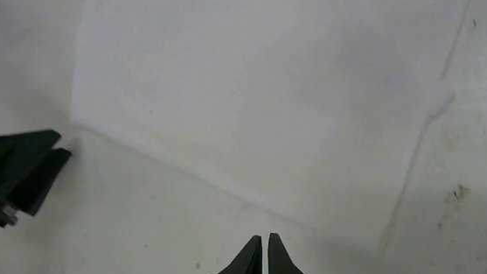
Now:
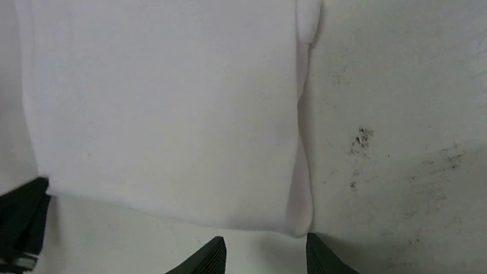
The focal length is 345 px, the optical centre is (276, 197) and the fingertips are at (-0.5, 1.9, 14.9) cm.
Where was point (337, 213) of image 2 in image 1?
[419, 241]
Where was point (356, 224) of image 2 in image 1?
[433, 254]
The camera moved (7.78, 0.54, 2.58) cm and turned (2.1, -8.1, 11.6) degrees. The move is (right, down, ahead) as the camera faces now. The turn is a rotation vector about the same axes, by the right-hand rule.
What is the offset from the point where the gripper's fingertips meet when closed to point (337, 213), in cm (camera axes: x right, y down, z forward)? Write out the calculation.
Same point in image 1: (419, 241)
Lens distortion: small
With the camera's turn undone = (419, 241) rotated by (-2.1, 8.1, -11.6) degrees = (489, 220)
Parallax in x = 489 - 337 = 152 px
Pixels from centre = 489 - 276 = 213 px
Depth = (focal length × move right - pixels from centre × move ahead) / parallax = (345 × 7.78 - 213 × 2.58) / 152 = (2684.1 - 549.54) / 152 = 2134.56 / 152 = 14.0 cm
Right of the camera = (x - centre x) × depth / focal length = (337 - 276) × 14.0 / 345 = 2.5 cm
Down from the camera = (y - centre y) × depth / focal length = (213 - 197) × 14.0 / 345 = 0.6 cm
Offset = (right, down, depth) - fingertips = (2.5, 0.6, 14.0) - (-0.5, 1.9, 14.9) = (3.0, -1.3, -0.9) cm
If I closed now, would that point be between the fingertips? maybe
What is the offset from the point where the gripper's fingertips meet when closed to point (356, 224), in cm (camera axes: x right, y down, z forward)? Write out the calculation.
Same point in image 1: (433, 254)
Lens distortion: small
With the camera's turn undone = (433, 254) rotated by (-2.1, 8.1, -11.6) degrees = (508, 231)
Parallax in x = 508 - 356 = 152 px
Pixels from centre = 508 - 276 = 232 px
Depth = (focal length × move right - pixels from centre × move ahead) / parallax = (345 × 7.78 - 232 × 2.58) / 152 = (2684.1 - 598.56) / 152 = 2085.54 / 152 = 13.7 cm
Right of the camera = (x - centre x) × depth / focal length = (356 - 276) × 13.7 / 345 = 3.2 cm
Down from the camera = (y - centre y) × depth / focal length = (224 - 197) × 13.7 / 345 = 1.1 cm
Offset = (right, down, depth) - fingertips = (3.2, 1.1, 13.7) - (-0.5, 1.9, 14.9) = (3.7, -0.8, -1.2) cm
If I closed now, would that point be between the fingertips? maybe
